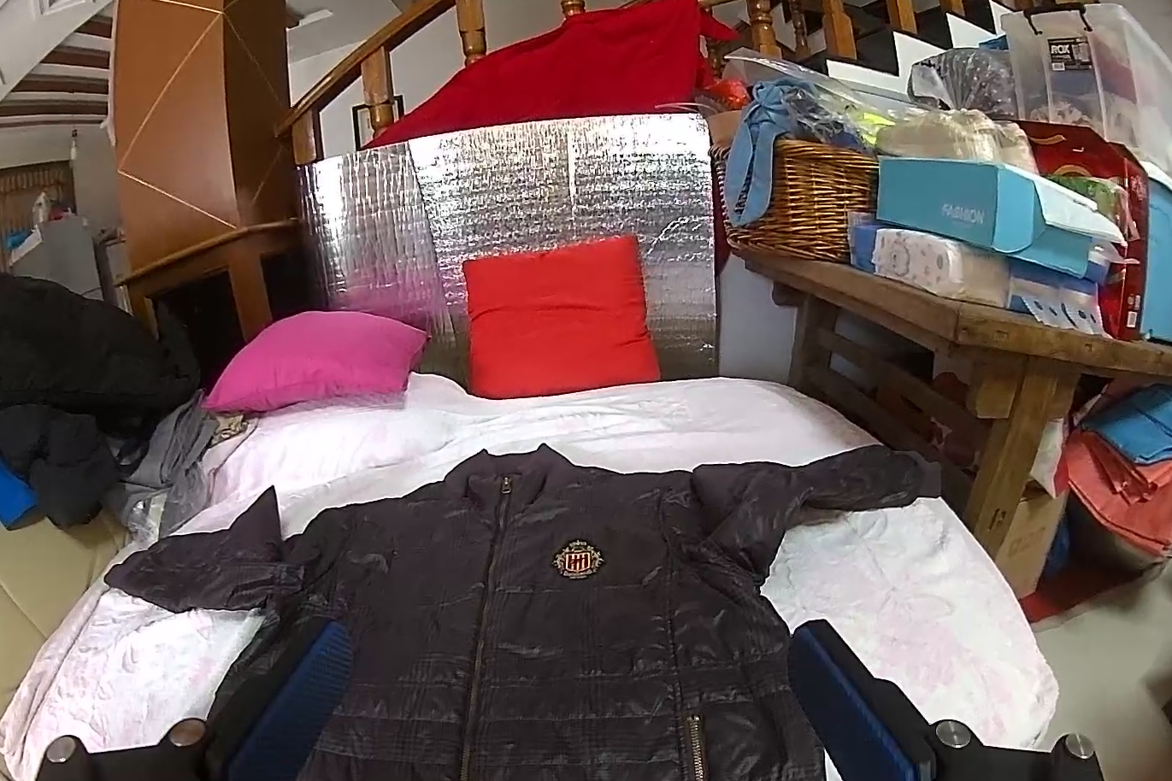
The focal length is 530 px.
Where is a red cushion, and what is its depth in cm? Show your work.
Position in the image: (557, 319)
Edges: (471, 330), (646, 307)
Apparent span = √((646 - 471)² + (330 - 307)²) = 177 px
Real span ≈ 38.0 cm
Distance from the camera = focal length · real span / apparent span = 530 · 38.0 / 177 = 113.8 cm
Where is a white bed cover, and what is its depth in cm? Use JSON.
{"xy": [909, 589], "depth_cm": 44.1}
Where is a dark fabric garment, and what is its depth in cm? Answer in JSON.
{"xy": [534, 685], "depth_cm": 39.4}
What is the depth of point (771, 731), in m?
0.330
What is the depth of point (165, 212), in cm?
84.9
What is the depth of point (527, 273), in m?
1.120
